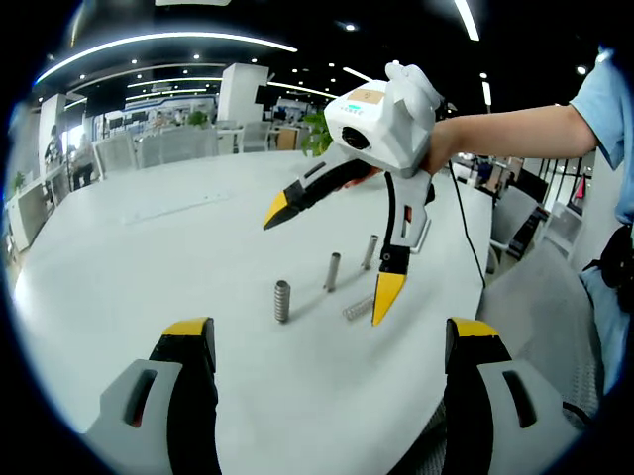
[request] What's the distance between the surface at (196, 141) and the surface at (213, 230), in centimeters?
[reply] 81.7 centimeters
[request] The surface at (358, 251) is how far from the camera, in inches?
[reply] 14.5 inches
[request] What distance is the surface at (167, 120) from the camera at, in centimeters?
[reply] 381.2 centimeters
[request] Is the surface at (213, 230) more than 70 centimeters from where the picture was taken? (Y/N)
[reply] N
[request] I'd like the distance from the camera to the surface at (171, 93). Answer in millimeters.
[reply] 3652 millimeters
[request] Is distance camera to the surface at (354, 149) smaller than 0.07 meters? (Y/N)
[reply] N
